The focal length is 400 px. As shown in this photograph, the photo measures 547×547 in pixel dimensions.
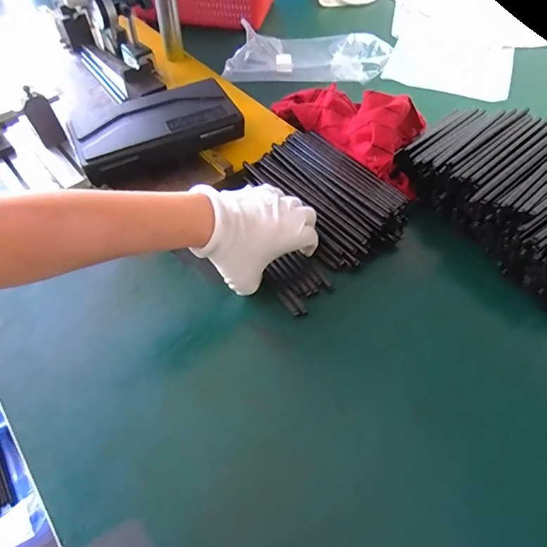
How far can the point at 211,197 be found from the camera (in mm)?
348

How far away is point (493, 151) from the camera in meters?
0.451

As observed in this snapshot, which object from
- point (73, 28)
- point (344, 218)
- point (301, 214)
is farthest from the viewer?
point (73, 28)

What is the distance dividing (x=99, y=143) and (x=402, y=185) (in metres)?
0.358

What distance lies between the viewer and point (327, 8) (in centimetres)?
78.3

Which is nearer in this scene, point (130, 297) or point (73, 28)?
point (130, 297)

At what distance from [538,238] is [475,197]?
69 millimetres

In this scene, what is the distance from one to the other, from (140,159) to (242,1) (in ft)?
1.347

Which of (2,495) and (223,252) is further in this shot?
(2,495)

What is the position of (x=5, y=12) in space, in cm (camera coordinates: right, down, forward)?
(-56.7, -55.4, 84.7)

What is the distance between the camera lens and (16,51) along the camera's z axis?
0.715m

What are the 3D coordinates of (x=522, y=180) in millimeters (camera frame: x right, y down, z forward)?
(257, -96, 412)

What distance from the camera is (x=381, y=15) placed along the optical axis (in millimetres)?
821

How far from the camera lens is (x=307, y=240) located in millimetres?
405

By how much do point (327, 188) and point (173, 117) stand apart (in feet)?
0.687

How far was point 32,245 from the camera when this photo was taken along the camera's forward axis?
0.857 ft

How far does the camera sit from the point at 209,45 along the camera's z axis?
77.9 cm

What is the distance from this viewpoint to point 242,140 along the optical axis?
0.518 meters

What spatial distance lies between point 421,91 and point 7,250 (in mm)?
633

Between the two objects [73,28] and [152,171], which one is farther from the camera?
[73,28]

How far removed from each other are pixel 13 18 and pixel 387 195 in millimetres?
919

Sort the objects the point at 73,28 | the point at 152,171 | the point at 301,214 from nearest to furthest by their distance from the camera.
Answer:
1. the point at 301,214
2. the point at 152,171
3. the point at 73,28

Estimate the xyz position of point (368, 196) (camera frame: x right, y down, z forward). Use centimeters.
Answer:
(10.5, -8.6, 44.4)
